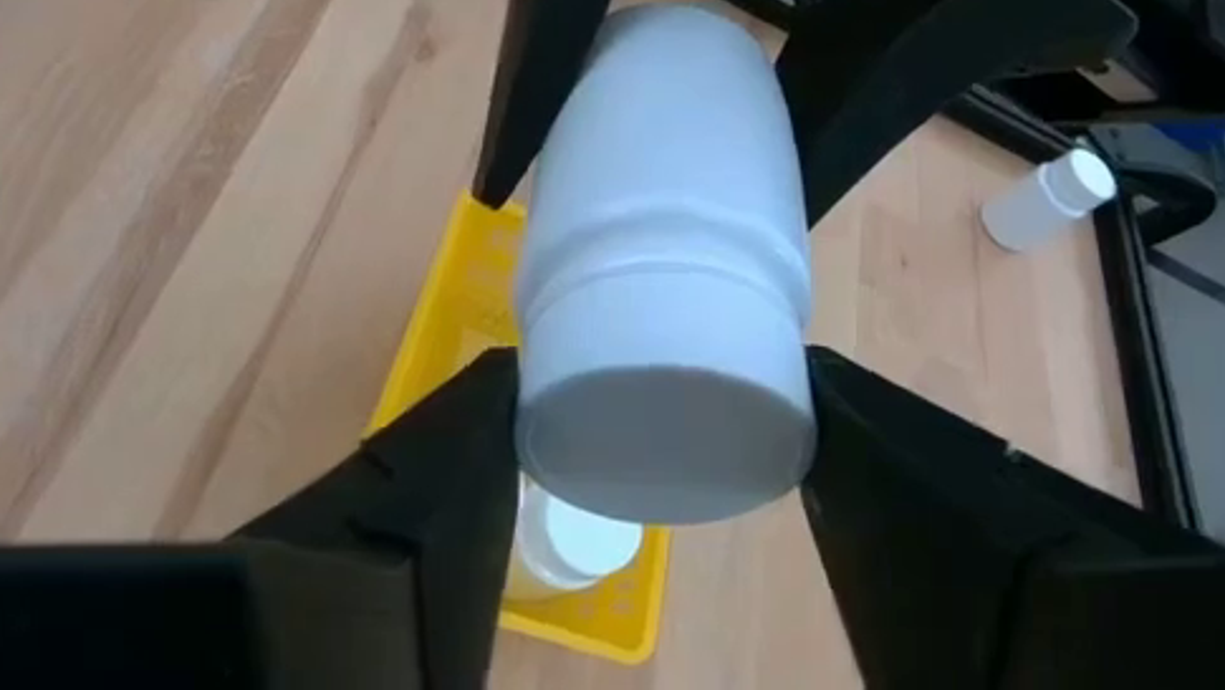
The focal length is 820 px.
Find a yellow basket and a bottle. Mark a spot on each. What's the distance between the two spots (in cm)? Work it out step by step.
Yellow basket: at (599, 623), depth ≈ 27.6 cm
Bottle: at (1069, 185), depth ≈ 49.5 cm
Difference in the image plane ≈ 33.6 cm
Depth difference = 49.5 - 27.6 = 21.9 cm
Straight-line distance = √(difference in the image plane² + depth difference²) = √(33.6² + 21.9²) = 40.1 cm
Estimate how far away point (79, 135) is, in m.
0.33
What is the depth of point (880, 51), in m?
0.13
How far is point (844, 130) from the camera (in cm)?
13.3
